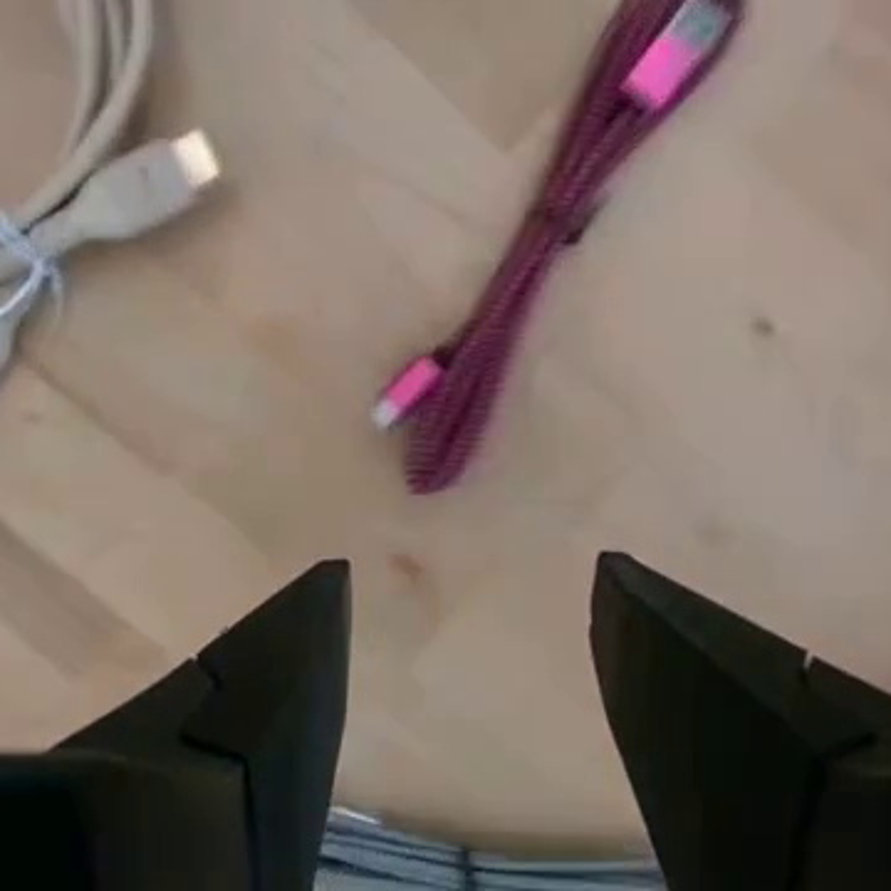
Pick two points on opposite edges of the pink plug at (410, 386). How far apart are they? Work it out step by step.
Actual size ≈ 2.6 cm
Opposite edges: (374, 423), (435, 362)
Apparent size = √((435 − 374)² + (423 − 362)²) = 86 px
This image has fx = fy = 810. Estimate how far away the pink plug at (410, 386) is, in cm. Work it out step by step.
Depth = focal length × actual size / apparent size = 810 × 2.6 / 86 = 24.5 cm
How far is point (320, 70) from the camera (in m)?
0.237
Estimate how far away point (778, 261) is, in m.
0.242
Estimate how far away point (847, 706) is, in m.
0.065
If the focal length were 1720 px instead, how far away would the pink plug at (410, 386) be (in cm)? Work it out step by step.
Depth = focal length × actual size / apparent size = 1720 × 2.6 / 86 = 52.0 cm
